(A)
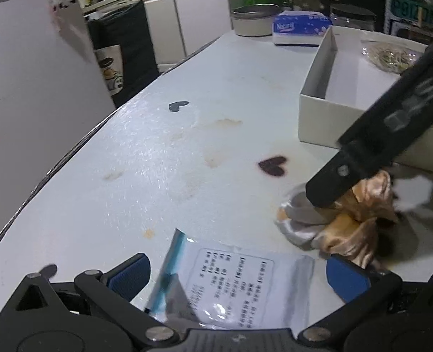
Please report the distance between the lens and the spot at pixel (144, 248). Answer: 19.4 cm.
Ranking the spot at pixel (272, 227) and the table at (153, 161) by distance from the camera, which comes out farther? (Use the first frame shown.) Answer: The table at (153, 161).
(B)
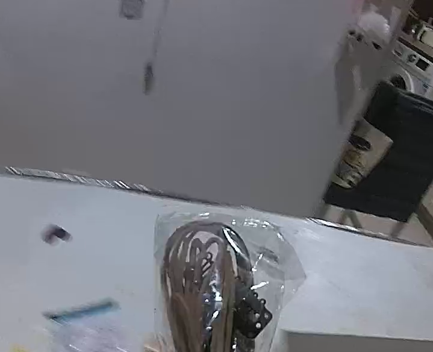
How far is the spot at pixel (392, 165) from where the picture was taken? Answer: 140.3 cm.
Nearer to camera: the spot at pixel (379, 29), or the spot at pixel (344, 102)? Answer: The spot at pixel (379, 29).
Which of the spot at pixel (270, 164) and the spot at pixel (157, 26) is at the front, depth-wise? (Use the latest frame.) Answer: The spot at pixel (157, 26).
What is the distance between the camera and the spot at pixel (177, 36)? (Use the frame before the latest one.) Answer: 192.1 cm.
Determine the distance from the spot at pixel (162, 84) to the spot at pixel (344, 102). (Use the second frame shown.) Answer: 49.9 cm.
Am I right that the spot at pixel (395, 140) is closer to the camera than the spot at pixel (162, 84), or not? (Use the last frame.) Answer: No.
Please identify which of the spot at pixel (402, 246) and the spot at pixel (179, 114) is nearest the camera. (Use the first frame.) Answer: The spot at pixel (402, 246).
